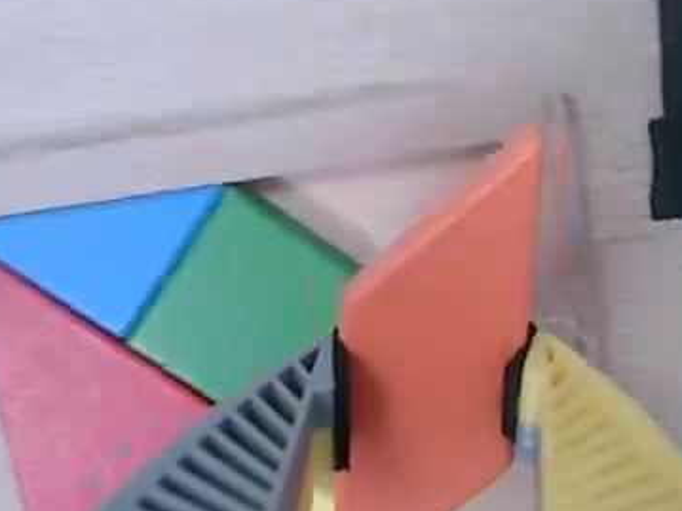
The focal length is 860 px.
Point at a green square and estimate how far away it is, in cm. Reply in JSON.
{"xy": [251, 297], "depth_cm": 15.5}
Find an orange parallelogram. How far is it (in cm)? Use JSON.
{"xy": [437, 316], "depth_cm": 12.3}
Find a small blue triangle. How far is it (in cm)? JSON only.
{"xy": [103, 255], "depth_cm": 15.2}
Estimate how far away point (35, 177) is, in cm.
15.6
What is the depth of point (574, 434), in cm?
10.5
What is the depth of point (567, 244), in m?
0.16
